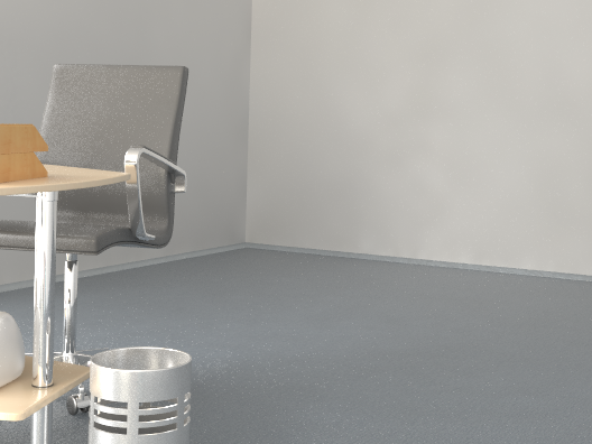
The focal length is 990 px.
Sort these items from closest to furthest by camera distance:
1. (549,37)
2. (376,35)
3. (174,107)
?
1. (174,107)
2. (549,37)
3. (376,35)

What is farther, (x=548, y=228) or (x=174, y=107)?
(x=548, y=228)

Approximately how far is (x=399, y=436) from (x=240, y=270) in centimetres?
307

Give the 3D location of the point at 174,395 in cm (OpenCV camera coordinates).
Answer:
(-24, 35, 205)

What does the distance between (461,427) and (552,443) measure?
27 cm

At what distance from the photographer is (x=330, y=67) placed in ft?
21.3

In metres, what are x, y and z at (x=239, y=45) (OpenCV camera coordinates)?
(-0.38, -1.19, 6.65)

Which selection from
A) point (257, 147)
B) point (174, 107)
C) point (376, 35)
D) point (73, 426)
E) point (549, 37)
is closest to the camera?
point (73, 426)

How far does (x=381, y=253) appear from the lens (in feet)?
21.0

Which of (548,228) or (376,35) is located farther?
(376,35)

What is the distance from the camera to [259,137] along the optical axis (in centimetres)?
679

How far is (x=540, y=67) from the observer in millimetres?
5806

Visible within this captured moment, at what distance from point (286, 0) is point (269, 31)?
9.6 inches

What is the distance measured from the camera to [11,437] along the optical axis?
275 centimetres

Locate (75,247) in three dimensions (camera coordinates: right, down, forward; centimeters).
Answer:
(-61, 7, 282)

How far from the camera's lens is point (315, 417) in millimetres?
2984

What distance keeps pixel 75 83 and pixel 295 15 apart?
3386 millimetres

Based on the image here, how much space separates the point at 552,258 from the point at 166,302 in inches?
94.4

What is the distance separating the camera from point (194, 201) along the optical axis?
6337 mm

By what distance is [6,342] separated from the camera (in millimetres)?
2181

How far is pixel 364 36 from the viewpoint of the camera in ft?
20.8

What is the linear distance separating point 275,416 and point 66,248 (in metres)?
0.78

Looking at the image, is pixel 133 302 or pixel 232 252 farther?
pixel 232 252
